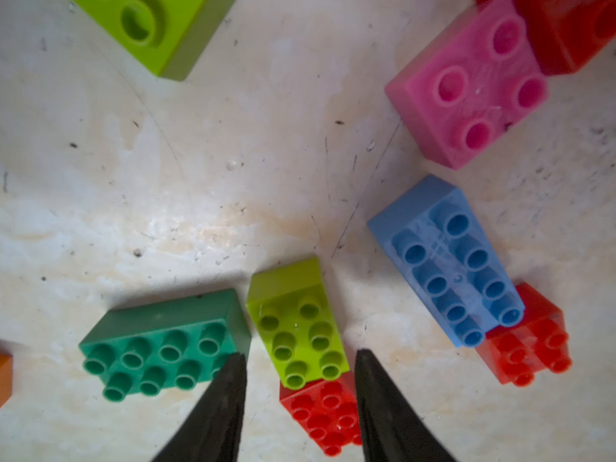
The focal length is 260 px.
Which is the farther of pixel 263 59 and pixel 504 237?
pixel 504 237

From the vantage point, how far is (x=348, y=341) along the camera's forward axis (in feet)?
0.455

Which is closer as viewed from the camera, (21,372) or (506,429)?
(21,372)

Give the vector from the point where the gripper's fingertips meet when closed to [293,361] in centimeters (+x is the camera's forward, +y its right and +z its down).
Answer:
(1.7, -0.3, 0.3)

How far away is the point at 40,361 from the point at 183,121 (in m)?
0.143

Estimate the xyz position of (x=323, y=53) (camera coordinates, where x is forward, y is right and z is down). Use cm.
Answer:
(8.7, 0.5, -5.6)

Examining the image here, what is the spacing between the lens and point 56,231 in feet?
0.340

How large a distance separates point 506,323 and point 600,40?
90 mm

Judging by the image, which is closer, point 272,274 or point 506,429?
point 272,274

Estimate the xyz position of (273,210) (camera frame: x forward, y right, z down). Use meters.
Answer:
(0.107, -0.014, -0.008)

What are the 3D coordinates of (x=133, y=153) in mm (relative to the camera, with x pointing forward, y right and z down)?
(95, -66, -27)

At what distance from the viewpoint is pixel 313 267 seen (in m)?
0.110

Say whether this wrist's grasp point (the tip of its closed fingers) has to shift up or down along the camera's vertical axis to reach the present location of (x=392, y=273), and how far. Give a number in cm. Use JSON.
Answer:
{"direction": "up", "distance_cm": 3.1}

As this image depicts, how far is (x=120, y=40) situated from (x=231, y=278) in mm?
87

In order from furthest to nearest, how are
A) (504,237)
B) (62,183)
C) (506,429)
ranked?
(506,429) > (504,237) > (62,183)

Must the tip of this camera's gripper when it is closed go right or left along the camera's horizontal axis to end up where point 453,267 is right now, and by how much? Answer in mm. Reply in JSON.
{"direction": "right", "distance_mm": 58}

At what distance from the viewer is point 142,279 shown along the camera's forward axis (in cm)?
11.5

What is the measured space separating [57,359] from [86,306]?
4.0 cm

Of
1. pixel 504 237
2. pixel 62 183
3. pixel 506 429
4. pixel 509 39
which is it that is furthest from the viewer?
pixel 506 429

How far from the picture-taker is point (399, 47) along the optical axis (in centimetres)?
8.9

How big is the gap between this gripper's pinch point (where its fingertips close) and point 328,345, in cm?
1.7

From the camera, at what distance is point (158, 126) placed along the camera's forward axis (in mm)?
92

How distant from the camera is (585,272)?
132 mm

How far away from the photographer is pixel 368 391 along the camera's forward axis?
0.076 m

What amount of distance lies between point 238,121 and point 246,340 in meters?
0.092

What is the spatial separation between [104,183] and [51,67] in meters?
0.037

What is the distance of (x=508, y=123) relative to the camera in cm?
8.1
